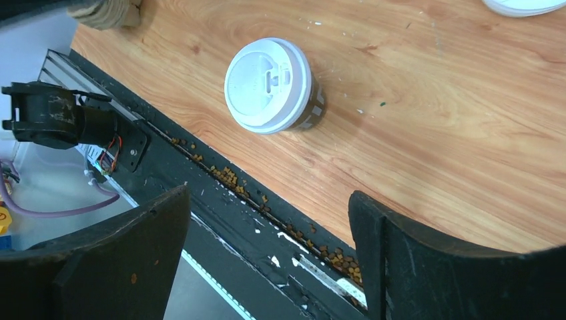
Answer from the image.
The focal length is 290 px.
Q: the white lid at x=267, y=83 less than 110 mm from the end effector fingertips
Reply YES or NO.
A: NO.
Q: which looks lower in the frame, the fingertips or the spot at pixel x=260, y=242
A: The spot at pixel x=260, y=242.
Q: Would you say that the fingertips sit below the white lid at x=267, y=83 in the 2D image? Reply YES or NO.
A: YES.
